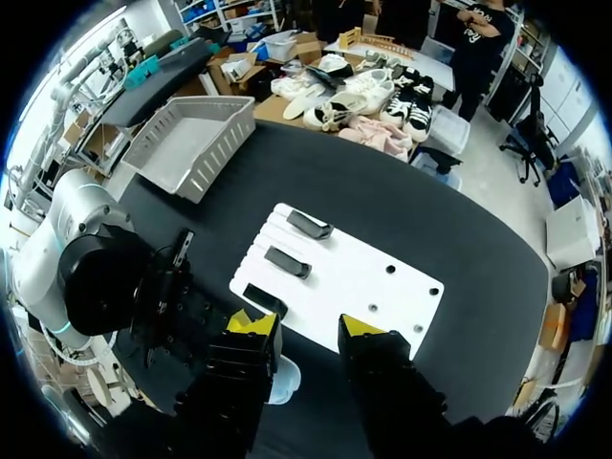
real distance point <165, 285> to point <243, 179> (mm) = 279
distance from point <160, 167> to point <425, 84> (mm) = 1167
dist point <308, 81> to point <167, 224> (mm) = 815
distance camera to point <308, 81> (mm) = 698
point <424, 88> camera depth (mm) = 653
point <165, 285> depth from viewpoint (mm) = 114
